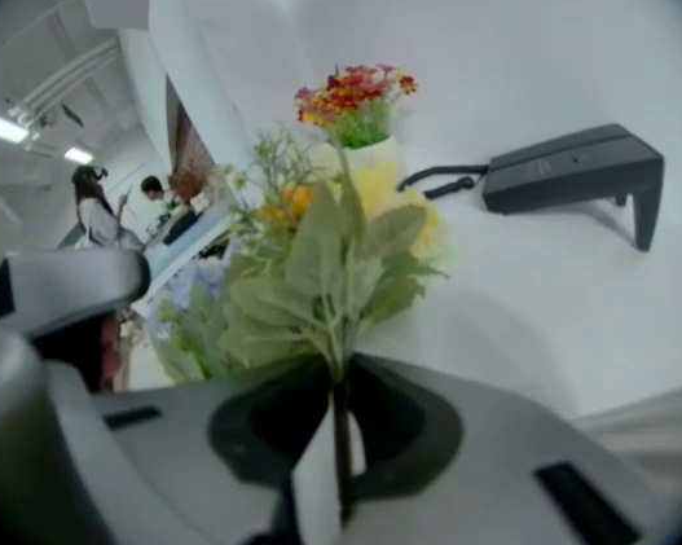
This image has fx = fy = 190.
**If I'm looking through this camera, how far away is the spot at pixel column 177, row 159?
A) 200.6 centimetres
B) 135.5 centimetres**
A

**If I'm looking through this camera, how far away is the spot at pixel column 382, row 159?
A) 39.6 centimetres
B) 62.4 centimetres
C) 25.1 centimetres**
C

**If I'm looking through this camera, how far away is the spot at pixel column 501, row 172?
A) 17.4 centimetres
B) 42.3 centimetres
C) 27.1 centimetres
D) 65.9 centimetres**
A

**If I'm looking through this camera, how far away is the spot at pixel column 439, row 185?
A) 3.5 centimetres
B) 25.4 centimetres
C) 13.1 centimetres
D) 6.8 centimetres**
B

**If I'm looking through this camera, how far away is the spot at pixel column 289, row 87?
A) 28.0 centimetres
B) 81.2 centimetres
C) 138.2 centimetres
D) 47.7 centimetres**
A

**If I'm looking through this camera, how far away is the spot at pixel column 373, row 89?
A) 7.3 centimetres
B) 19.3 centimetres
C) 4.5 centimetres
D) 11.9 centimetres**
B

